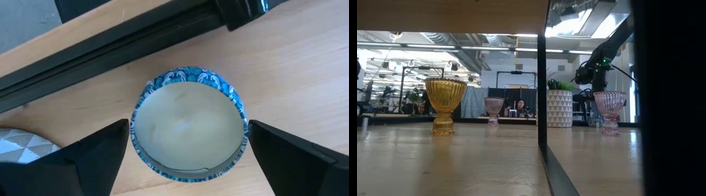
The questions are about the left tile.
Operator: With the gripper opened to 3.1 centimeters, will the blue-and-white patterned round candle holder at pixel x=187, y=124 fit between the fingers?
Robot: Nope
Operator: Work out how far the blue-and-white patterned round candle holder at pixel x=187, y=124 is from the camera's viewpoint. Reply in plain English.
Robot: The range from the camera to the blue-and-white patterned round candle holder at pixel x=187, y=124 is 9.4 centimeters.
